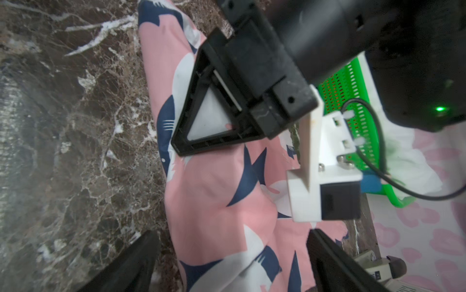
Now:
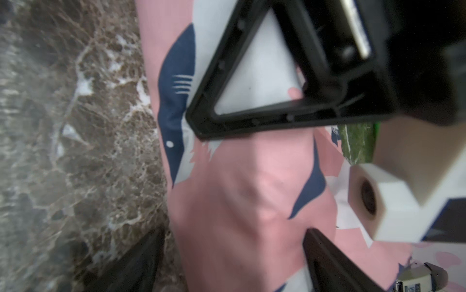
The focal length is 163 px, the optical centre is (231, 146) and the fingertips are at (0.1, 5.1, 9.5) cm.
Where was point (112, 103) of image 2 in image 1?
[133, 136]
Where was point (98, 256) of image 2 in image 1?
[124, 229]
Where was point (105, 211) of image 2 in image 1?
[128, 201]
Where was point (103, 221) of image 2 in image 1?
[127, 207]
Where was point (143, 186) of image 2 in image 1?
[151, 186]
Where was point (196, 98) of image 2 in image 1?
[175, 132]
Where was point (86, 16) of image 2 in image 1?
[120, 90]
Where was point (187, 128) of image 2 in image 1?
[171, 150]
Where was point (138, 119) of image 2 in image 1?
[148, 145]
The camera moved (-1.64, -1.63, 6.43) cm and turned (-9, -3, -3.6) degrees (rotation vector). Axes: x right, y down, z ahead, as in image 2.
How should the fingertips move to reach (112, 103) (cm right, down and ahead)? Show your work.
Same point in image 1: (133, 136)
Lens distortion: small
With the camera's turn undone = (133, 136) rotated by (9, 3, 3.6) degrees = (144, 105)
Parallax in x = 144 - 112 = 32 px
Pixels from centre = 144 - 231 = -87 px
Depth = (focal length · move right - pixels from centre · move ahead) / parallax = (163 · (-1.64) - (-87) · 6.43) / 32 = (-267.32 - (-559.41)) / 32 = 292.09 / 32 = 9.1 cm
Right of the camera ≈ -6.7 cm
Down from the camera ≈ -2.2 cm
Offset = (right, down, depth) - fingertips = (-6.7, -2.2, 9.1) - (0.1, 5.1, 9.5) = (-6.8, -7.3, -0.4) cm
Would the fingertips close on that exact spot? no
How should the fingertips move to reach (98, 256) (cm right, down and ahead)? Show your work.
Same point in image 1: (124, 229)
Lens distortion: small
With the camera's turn undone = (124, 229) rotated by (9, 3, 3.6) degrees = (138, 191)
Parallax in y = 191 - 256 = -65 px
Pixels from centre = 191 - 146 = 45 px
Depth = (focal length · move down - pixels from centre · move ahead) / parallax = (163 · (-1.63) - 45 · 6.43) / (-65) = (-265.69 - 289.35) / (-65) = -555.04 / (-65) = 8.5 cm
Right of the camera ≈ -7.0 cm
Down from the camera ≈ 5.4 cm
Offset = (right, down, depth) - fingertips = (-7.0, 5.4, 8.5) - (0.1, 5.1, 9.5) = (-7.1, 0.3, -1.0) cm
Would the fingertips close on that exact spot? no
